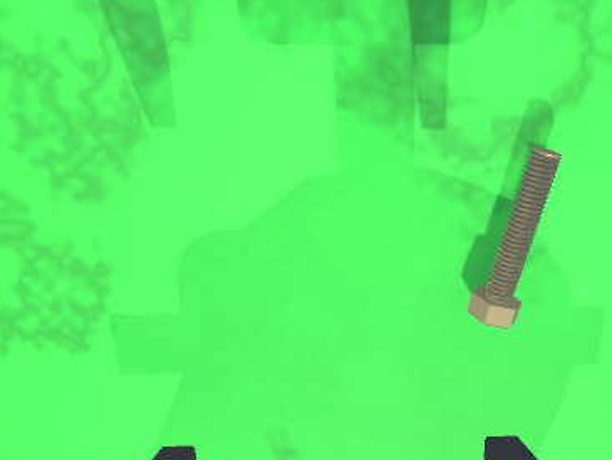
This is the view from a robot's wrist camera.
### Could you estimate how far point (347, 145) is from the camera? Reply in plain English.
Estimated at 12.5 centimeters.

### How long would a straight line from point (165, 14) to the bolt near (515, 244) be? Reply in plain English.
They're about 7.9 centimeters apart.

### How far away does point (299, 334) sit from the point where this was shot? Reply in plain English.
14.0 centimeters from the camera.

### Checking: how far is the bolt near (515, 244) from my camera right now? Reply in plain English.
Looks like 12.3 centimeters.

